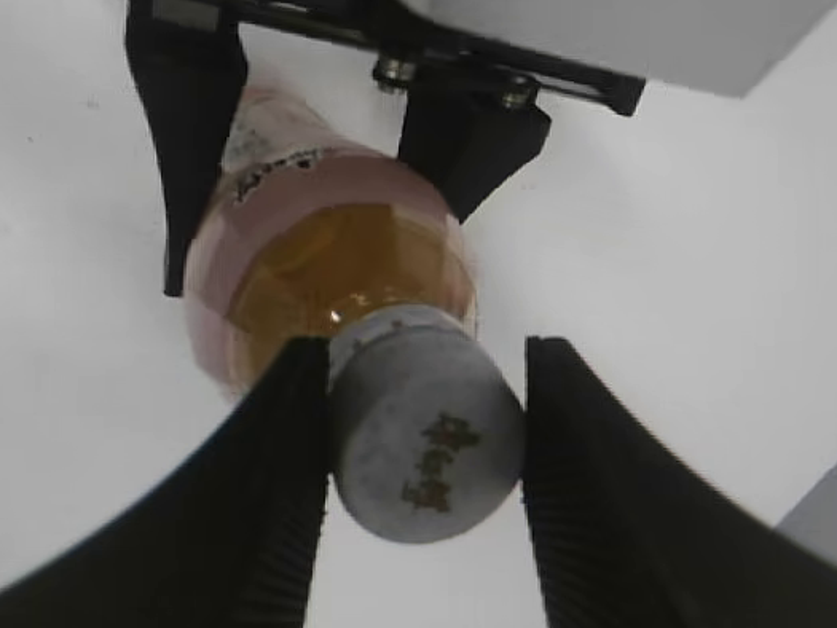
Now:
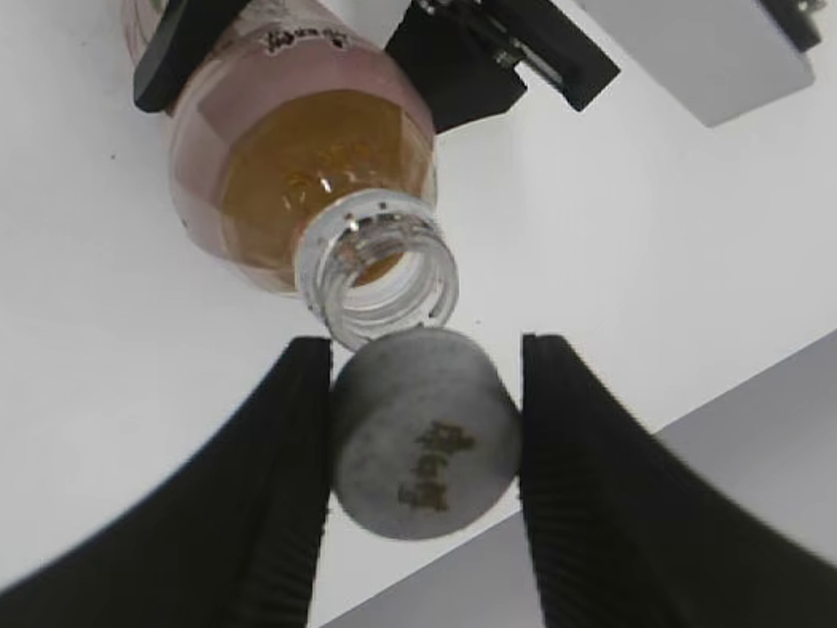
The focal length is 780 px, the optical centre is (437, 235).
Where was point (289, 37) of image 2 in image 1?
[256, 178]
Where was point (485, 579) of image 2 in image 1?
hidden
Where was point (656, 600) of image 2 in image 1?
on the gripper
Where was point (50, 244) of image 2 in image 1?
[185, 430]
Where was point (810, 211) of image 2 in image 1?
out of view
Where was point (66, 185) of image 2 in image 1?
[178, 370]
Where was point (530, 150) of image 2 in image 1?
[617, 159]
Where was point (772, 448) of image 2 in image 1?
out of view
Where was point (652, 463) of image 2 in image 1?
on the gripper
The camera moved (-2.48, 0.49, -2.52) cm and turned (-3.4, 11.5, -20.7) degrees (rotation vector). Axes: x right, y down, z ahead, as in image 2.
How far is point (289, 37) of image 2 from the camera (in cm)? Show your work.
In image 1: (256, 178)
Lens distortion: small
Corrected for the turn = (256, 178) rotated by (3.4, -11.5, 20.7) degrees = (126, 32)
Shift in x = 126 - 289 = -163 px
Pixels from centre = 126 - 437 = -311 px
Depth = (focal length × move right - pixels from centre × move ahead) / shift = (780 × (-2.48) - (-311) × (-2.52)) / (-163) = (-1934.4 - 783.72) / (-163) = -2718.12 / (-163) = 16.7 cm
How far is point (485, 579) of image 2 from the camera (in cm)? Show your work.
In image 1: hidden, so can't triangulate
Depth ≈ 52.5 cm
